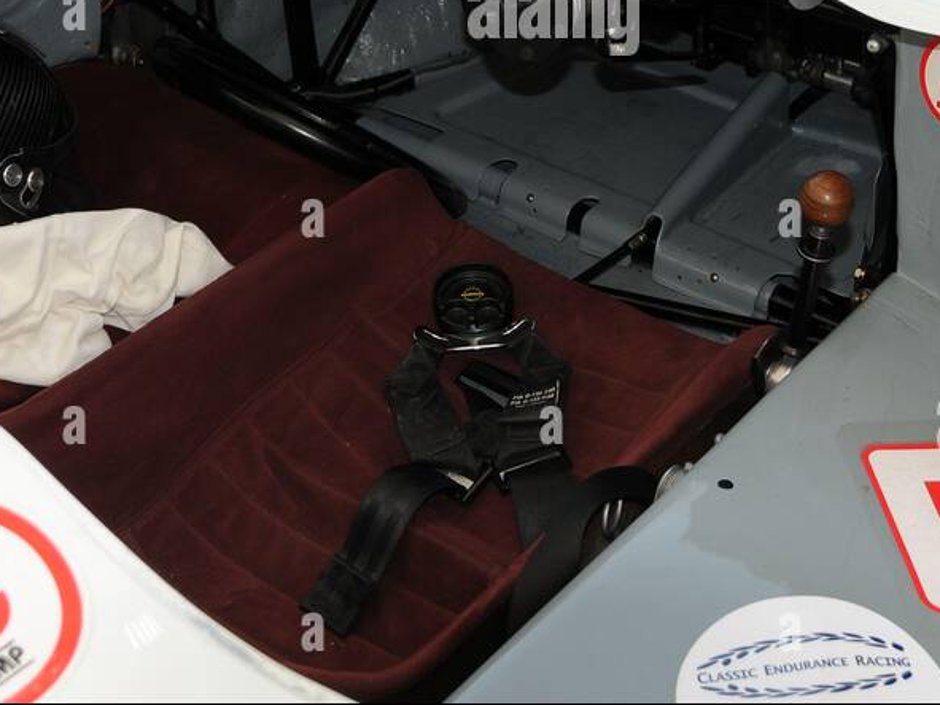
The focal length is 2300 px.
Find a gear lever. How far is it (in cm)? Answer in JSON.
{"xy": [810, 268], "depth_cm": 178.9}
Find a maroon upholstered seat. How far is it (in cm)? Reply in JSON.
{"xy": [314, 430], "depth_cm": 197.1}
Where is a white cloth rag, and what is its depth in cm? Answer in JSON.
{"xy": [48, 293], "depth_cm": 190.6}
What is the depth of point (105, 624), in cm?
130.1
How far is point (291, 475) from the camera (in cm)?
193.0
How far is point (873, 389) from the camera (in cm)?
159.3
